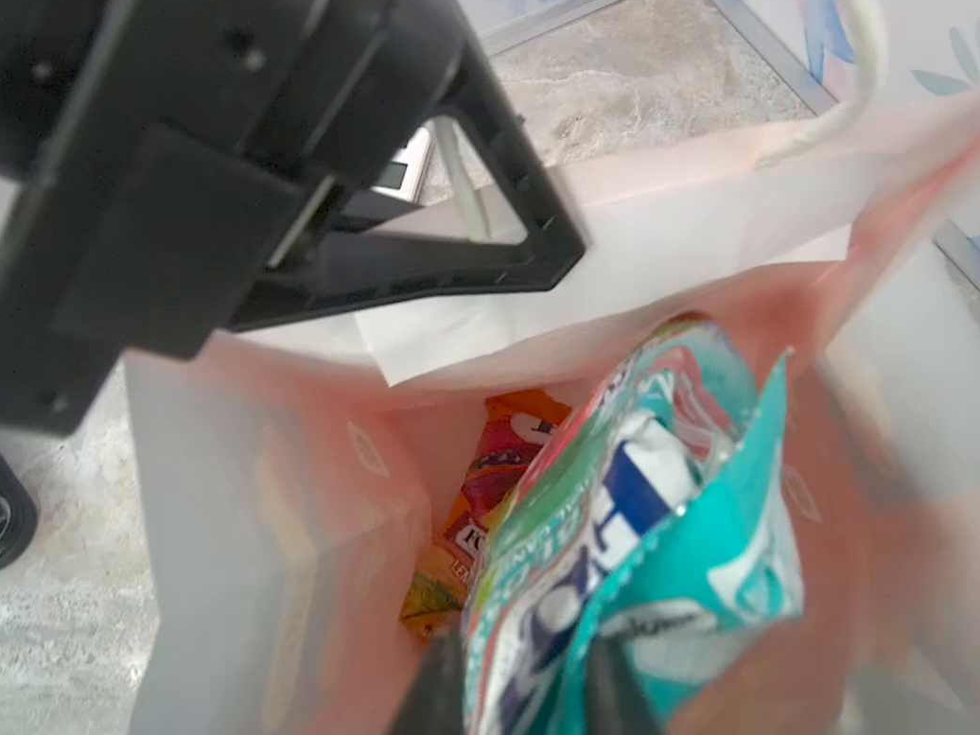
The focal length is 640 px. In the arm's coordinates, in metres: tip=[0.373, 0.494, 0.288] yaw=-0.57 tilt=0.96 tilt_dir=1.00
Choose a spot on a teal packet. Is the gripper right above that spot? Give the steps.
Teal packet: pixel (639, 547)
Where the gripper would land: (517, 668)
Offset right in the image ~ 0.016 m
Offset up in the image ~ 0.012 m
Image right, in the arm's axes = (cos(yaw), sin(yaw)) = (cos(-0.57), sin(-0.57)) = (0.842, -0.540)
Image up, in the arm's axes = (-sin(yaw), cos(yaw)) = (0.540, 0.842)
Move = offset right * image right + offset up * image up = 0.016 * (0.842, -0.540) + 0.012 * (0.540, 0.842) = (0.020, 0.001) m
New position = tip + move = (0.373, 0.494) + (0.020, 0.001) = (0.393, 0.495) m
Distance to move = sqrt(0.020**2 + 0.001**2) = 0.02002 m
Lined up (within 0.02 m)? 0.02002 >= 0.02, so no
